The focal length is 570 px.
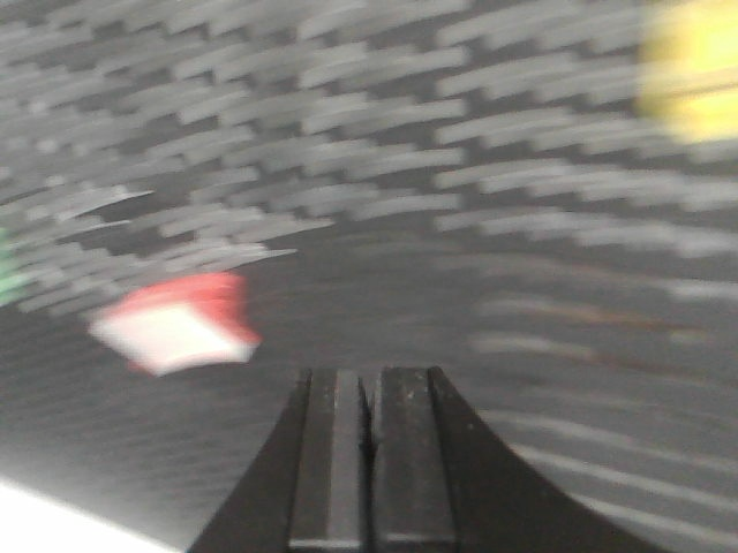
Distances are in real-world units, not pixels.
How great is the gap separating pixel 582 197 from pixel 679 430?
3.65 inches

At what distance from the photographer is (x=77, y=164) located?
0.243 m

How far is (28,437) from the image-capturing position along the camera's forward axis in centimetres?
33.8

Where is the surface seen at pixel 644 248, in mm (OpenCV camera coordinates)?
(87, -4, 181)

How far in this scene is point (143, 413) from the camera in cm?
29.4

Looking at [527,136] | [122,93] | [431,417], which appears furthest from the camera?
[122,93]

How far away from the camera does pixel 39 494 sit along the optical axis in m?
0.355

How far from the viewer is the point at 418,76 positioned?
0.184 m

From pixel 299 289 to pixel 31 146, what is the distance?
5.26 inches

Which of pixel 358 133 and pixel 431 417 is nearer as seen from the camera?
pixel 431 417

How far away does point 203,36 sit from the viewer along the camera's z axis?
203mm

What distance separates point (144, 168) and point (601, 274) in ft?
0.584

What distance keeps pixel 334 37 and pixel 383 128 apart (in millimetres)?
33

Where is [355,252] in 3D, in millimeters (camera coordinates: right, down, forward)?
(-5, -3, 216)

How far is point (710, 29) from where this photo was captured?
0.161 m

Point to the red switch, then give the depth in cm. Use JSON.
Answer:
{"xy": [180, 322], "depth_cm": 24.7}

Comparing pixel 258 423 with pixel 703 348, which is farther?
pixel 258 423

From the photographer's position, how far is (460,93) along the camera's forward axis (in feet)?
0.595
